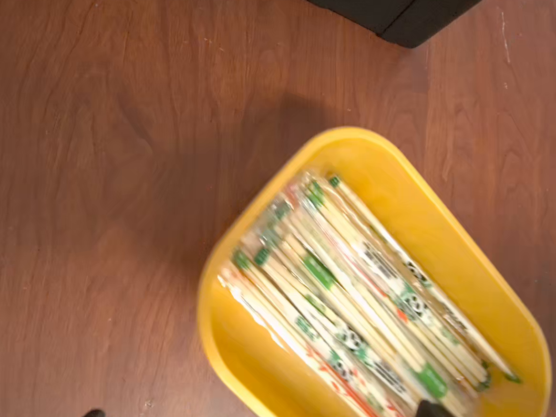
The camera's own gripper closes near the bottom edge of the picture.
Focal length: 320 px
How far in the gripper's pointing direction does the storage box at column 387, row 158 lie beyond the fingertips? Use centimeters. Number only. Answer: 14.0
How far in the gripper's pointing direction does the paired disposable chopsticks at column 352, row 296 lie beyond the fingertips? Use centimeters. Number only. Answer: 12.9
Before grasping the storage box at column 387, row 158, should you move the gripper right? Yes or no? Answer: Yes
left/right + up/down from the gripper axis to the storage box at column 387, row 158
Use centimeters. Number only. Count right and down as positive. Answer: 7.6, -3.4
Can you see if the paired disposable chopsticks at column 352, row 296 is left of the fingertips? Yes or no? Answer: No
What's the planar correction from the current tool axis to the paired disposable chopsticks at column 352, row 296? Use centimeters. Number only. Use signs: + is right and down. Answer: 6.2, 6.0
